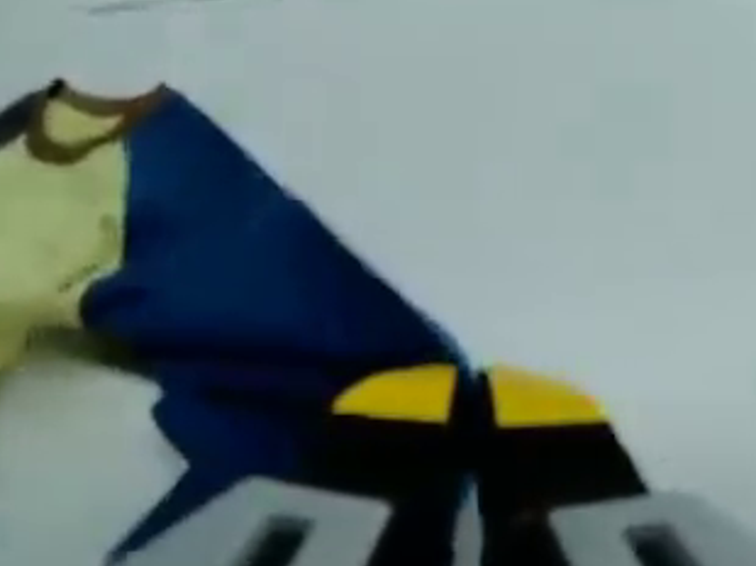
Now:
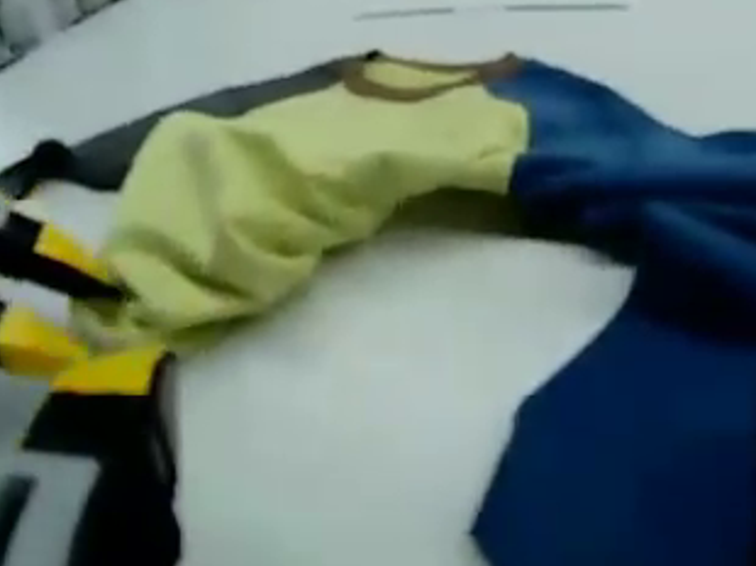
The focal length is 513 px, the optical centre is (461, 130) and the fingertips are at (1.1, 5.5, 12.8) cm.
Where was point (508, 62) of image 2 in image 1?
[154, 98]
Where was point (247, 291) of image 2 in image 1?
out of view
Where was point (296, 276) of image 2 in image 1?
out of view
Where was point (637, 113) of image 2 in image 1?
[252, 177]
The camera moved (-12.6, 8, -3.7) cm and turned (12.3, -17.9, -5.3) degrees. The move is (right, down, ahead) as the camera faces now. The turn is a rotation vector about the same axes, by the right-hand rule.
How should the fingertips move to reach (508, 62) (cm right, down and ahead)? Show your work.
In image 1: (154, 98)
Lens distortion: too large to triangulate
Depth ≈ 35.8 cm
Right of the camera = (x - centre x) * depth / focal length = (508 - 461) * 35.8 / 513 = 3.3 cm
Down from the camera = (y - centre y) * depth / focal length = (62 - 130) * 35.8 / 513 = -4.7 cm
Offset = (right, down, depth) - fingertips = (3.3, -4.7, 35.8) - (1.1, 5.5, 12.8) = (2.2, -10.2, 23.0) cm
Would the fingertips close on that exact spot? no
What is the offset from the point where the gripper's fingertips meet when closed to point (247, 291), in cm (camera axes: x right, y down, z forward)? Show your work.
In image 1: out of view, so can't triangulate
Depth ≈ 18.5 cm
Right of the camera ≈ -8.5 cm
Down from the camera ≈ 6.4 cm
Offset = (right, down, depth) - fingertips = (-8.5, 6.4, 18.5) - (1.1, 5.5, 12.8) = (-9.6, 0.9, 5.7) cm
Would the fingertips close on that exact spot? no
